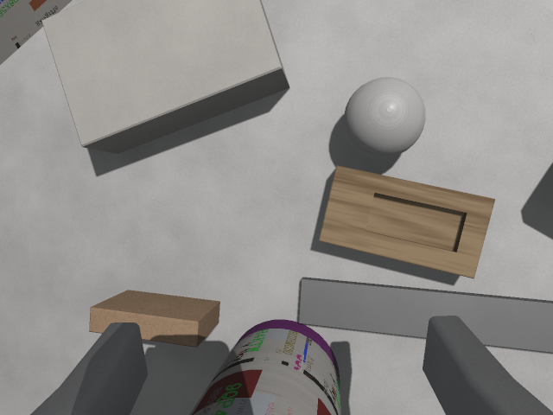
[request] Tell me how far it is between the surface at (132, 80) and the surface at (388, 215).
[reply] ~152 millimeters
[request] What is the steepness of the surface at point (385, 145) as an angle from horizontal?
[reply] ~52 degrees
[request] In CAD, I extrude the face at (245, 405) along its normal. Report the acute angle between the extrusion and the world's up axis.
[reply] ~90 degrees
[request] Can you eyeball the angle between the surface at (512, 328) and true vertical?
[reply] ~90 degrees
